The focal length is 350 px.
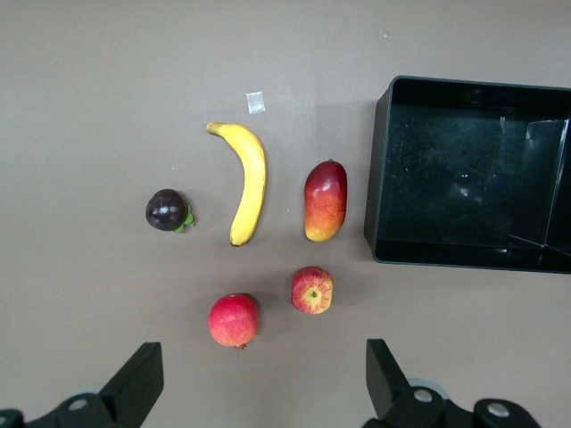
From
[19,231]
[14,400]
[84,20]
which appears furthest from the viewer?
[14,400]

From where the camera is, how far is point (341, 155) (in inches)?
21.08

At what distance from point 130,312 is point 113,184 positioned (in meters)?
0.215

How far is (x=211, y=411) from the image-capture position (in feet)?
2.006

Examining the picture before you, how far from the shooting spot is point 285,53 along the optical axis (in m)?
0.509

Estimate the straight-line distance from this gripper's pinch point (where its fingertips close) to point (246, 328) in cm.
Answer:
37.3

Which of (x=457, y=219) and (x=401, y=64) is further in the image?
(x=457, y=219)

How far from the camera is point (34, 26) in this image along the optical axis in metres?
0.498

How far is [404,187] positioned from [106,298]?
519mm

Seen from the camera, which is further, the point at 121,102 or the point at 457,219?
the point at 457,219

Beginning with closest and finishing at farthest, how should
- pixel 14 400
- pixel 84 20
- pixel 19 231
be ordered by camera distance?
pixel 84 20, pixel 19 231, pixel 14 400

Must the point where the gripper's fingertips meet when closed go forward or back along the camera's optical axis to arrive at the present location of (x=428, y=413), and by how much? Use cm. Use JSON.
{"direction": "back", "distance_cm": 6.8}

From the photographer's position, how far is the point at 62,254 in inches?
21.96

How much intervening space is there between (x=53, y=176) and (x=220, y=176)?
0.263 meters

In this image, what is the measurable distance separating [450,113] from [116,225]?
54.9 centimetres

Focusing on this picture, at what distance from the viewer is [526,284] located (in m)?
0.574

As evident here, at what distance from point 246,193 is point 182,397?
15.17 inches

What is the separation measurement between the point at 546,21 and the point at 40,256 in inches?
33.78

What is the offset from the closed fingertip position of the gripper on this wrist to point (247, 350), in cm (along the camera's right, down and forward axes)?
(-5.9, 16.6, 42.6)

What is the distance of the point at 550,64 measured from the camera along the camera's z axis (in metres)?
0.515

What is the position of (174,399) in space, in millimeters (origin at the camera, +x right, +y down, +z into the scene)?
(-201, 322, 607)

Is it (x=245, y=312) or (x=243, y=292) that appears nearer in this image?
(x=245, y=312)

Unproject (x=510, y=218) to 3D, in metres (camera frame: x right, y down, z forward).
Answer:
(0.359, 0.000, 0.553)

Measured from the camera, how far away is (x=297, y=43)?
506mm

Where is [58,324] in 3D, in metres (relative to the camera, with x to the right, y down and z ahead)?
(-0.388, 0.180, 0.579)

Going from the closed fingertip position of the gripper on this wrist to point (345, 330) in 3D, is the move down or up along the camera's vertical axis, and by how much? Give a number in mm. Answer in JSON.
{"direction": "down", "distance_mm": 128}

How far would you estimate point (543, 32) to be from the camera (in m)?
0.507
